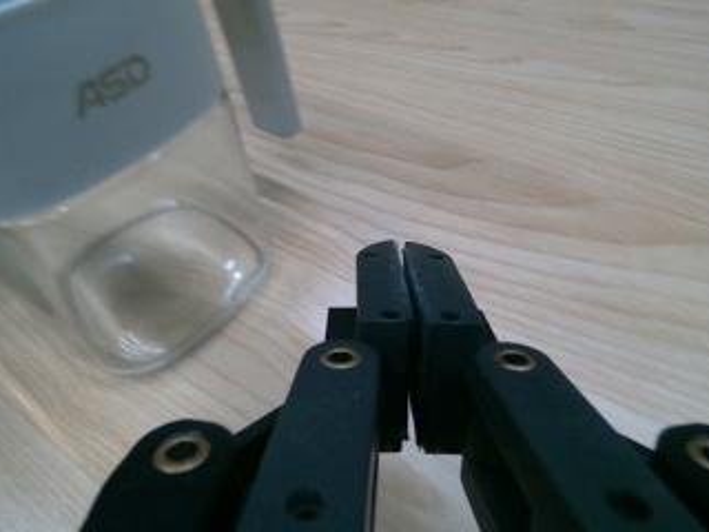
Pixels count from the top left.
By my estimate, point (681, 41) is 0.270 m from the camera.
The camera sees point (360, 395) at a depth of 0.064 m.
From the lens, point (218, 291) is about 0.172 m away.
The distance from the camera to point (665, 267) is 0.167 m.
When point (517, 324) and point (424, 78) are compared by distance to the camera, the closer is point (517, 324).
The photo places point (111, 346) at a depth of 0.163 m.
Point (665, 267) and point (111, 346) sit about 0.194 m from each other.
